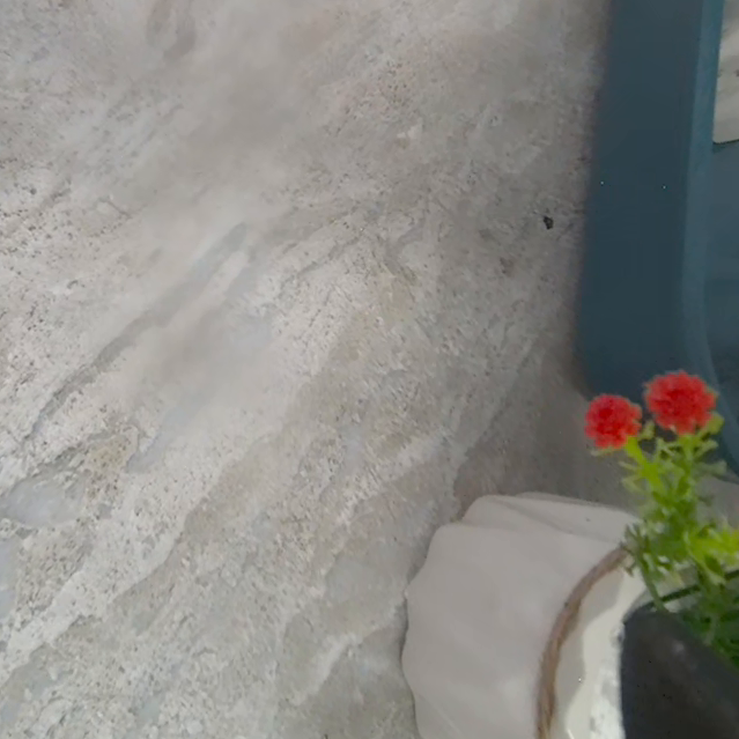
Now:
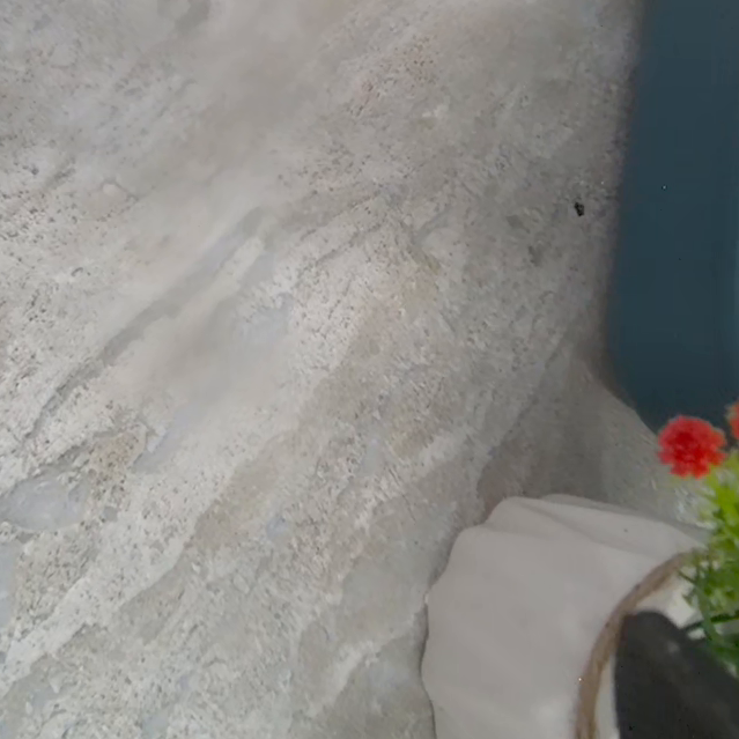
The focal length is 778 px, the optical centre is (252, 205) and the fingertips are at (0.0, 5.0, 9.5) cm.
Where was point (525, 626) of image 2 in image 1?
[494, 610]
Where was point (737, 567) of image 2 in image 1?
[665, 534]
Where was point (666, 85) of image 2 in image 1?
[624, 104]
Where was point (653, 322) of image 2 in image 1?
[615, 326]
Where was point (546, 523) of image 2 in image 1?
[516, 517]
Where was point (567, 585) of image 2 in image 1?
[532, 571]
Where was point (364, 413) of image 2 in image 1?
[345, 416]
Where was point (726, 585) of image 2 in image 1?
[658, 553]
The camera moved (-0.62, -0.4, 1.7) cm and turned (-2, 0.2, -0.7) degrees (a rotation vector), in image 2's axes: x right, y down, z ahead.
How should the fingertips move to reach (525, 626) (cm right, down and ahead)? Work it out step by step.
Match in image 1: (494, 610)
Lens distortion: small
Without the rotation = (494, 610) rotated by (2, -0.2, 0.7) degrees = (482, 579)
Shift in y = 579 − 626 = -47 px
Pixels from centre = 579 − 205 = 374 px
Depth = (focal length × move down − pixels from centre × move ahead) / shift = (778 × (-0.4) − 374 × 1.7) / (-47) = (-311.2 − 635.8) / (-47) = -947 / (-47) = 20.1 cm
Right of the camera ≈ 7.1 cm
Down from the camera ≈ 10.2 cm
From the fingertips = (right, down, depth) − fingertips = (7.1, 10.2, 20.1) − (0.0, 5.0, 9.5) = (7.1, 5.2, 10.6) cm
Would the fingertips close on that exact spot? no
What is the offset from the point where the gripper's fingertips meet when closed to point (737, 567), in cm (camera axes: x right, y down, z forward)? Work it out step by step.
Match in image 1: (665, 534)
Lens distortion: small
Without the rotation = (665, 534) rotated by (2, -0.2, 0.7) degrees = (652, 507)
Shift in x = 652 − 737 = -85 px
Pixels from centre = 652 − 252 = 400 px
Depth = (focal length × move right − pixels from centre × move ahead) / shift = (778 × (-0.62) − 400 × 1.7) / (-85) = (-482.36 − 680) / (-85) = -1162.36 / (-85) = 13.7 cm
Right of the camera ≈ 8.6 cm
Down from the camera ≈ 5.9 cm
From the fingertips = (right, down, depth) − fingertips = (8.6, 5.9, 13.7) − (0.0, 5.0, 9.5) = (8.6, 0.9, 4.2) cm
Would the fingertips close on that exact spot? no
